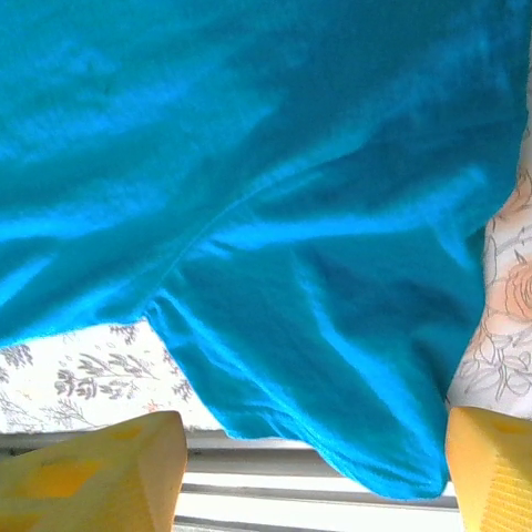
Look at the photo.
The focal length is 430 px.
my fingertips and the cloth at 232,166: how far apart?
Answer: 12 cm.
